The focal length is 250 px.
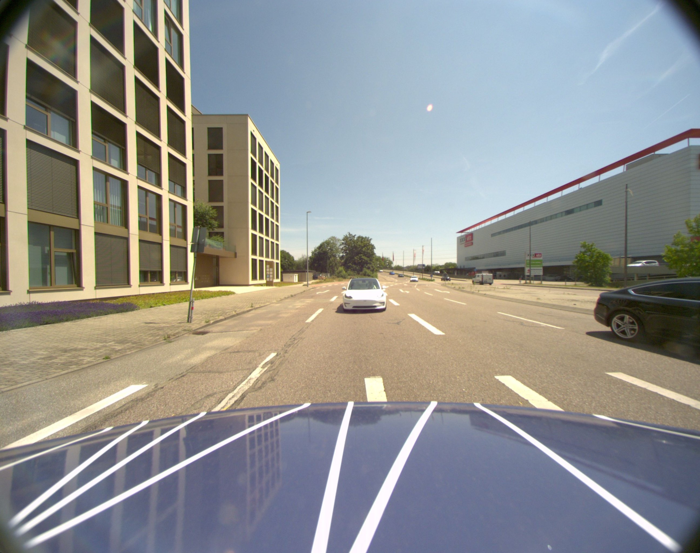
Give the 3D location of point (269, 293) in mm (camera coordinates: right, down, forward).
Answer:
(-7489, 1340, 22571)

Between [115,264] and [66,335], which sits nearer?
[66,335]

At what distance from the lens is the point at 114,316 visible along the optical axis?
10.1m

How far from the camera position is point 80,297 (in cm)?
1255

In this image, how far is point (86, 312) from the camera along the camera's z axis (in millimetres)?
9881

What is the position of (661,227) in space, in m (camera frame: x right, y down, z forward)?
(67.47, -11.30, 53.50)

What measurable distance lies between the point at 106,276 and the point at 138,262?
2.26 metres

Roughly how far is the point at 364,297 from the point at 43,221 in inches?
588

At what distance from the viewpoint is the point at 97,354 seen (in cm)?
587

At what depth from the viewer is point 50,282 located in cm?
1159

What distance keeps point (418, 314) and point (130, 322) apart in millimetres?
11124

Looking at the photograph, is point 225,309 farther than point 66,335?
Yes

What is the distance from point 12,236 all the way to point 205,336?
1013cm

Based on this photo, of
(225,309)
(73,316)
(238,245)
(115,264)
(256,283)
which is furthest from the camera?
(256,283)

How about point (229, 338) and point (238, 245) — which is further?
point (238, 245)

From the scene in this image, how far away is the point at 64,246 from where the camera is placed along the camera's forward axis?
40.5 feet

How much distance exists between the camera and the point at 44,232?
454 inches

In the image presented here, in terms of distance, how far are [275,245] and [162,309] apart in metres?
32.7

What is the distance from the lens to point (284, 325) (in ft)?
28.6

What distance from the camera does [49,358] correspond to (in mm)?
5540

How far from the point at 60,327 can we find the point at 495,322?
1452 centimetres

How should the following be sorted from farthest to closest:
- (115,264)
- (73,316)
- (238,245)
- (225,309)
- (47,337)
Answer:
1. (238,245)
2. (115,264)
3. (225,309)
4. (73,316)
5. (47,337)

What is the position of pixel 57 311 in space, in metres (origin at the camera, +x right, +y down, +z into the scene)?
(-12.09, 1.32, 10.11)
